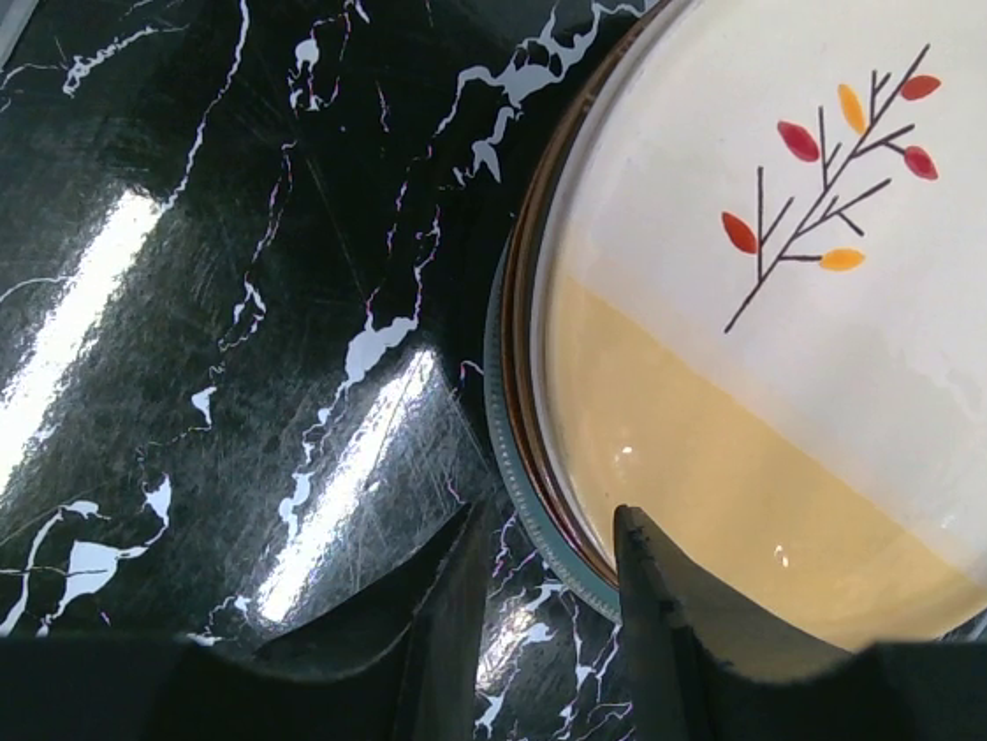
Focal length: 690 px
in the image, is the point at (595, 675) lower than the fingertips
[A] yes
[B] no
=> A
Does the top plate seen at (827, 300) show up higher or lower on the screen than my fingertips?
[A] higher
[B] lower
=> A
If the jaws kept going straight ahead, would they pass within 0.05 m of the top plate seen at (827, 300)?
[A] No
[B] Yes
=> A
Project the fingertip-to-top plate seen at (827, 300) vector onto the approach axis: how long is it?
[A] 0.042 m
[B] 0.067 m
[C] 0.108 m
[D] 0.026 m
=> B
